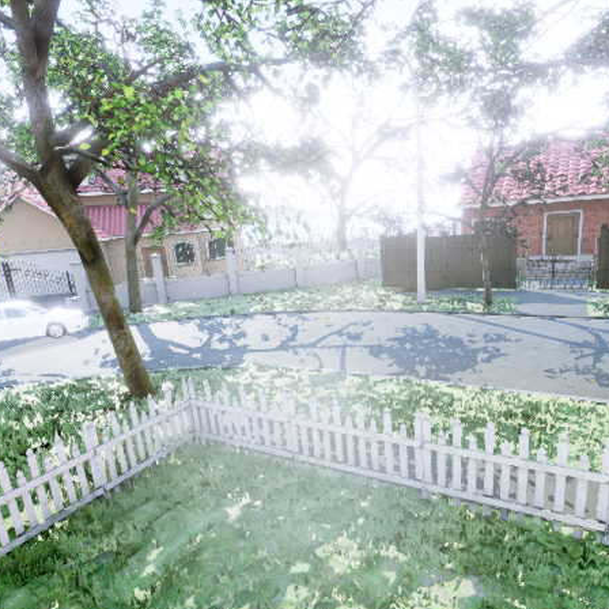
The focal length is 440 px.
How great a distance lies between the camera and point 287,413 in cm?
631

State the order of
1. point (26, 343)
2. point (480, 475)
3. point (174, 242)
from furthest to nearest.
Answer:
point (174, 242) → point (26, 343) → point (480, 475)

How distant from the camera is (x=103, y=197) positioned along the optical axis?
3134cm

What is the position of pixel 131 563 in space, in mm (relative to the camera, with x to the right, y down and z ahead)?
(-1887, 2846, 4682)

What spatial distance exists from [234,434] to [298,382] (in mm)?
2712

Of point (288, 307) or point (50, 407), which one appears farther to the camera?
point (288, 307)

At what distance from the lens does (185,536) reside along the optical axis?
506cm

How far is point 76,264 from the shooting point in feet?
72.5

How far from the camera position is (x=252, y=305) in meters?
20.7

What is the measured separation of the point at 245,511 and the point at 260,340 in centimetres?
922

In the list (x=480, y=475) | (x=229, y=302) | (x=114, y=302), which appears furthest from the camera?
(x=229, y=302)

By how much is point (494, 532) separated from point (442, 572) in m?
0.92

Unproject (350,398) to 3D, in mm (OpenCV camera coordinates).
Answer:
(966, 1997, 8911)

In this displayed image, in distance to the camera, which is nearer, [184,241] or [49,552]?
[49,552]

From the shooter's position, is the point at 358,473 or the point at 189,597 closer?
the point at 189,597

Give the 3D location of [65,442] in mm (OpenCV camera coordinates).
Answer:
(-4302, 2532, 7995)

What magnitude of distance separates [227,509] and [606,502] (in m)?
4.38

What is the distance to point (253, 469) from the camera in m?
6.50

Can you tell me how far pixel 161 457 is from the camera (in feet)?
22.5

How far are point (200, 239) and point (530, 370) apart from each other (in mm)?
27455

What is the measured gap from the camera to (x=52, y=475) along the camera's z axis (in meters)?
5.46

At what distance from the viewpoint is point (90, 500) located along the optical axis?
5.87 meters

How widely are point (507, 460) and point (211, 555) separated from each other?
346 cm
